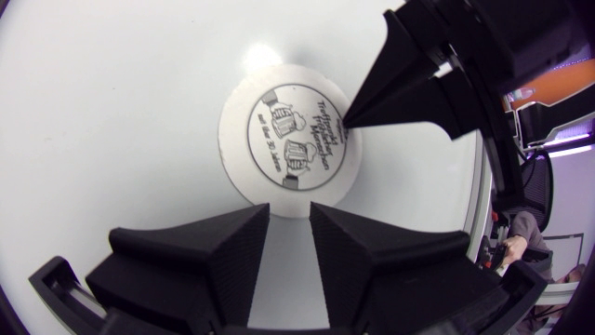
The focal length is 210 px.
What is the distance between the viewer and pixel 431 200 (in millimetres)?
191

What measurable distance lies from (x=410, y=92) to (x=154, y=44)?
155mm

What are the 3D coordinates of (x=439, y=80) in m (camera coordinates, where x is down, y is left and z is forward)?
(-0.033, -0.071, 0.076)

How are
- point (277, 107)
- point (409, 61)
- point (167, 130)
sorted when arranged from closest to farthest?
point (409, 61), point (167, 130), point (277, 107)

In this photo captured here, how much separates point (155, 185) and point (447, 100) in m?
0.154

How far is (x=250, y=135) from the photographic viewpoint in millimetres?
124

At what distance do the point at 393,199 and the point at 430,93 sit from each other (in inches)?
4.45

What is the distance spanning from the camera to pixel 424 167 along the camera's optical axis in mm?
190

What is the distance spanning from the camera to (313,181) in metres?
0.136

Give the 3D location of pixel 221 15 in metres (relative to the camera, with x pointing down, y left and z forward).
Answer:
(-0.098, 0.048, 0.125)

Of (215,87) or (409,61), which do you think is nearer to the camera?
(409,61)

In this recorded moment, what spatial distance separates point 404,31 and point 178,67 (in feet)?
0.423

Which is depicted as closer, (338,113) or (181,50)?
(181,50)

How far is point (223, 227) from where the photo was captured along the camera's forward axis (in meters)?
0.066

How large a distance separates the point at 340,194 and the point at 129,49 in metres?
0.176

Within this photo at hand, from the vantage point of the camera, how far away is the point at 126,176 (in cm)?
9.3

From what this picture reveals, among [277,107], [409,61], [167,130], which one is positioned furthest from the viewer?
[277,107]

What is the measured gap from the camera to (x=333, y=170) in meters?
0.143

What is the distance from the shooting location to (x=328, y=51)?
0.514ft

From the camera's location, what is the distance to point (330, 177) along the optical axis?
0.141 metres

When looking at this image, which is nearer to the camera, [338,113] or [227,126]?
[227,126]

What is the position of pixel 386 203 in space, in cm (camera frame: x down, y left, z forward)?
(4.4, -8.3, 16.1)

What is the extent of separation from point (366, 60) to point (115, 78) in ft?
0.660
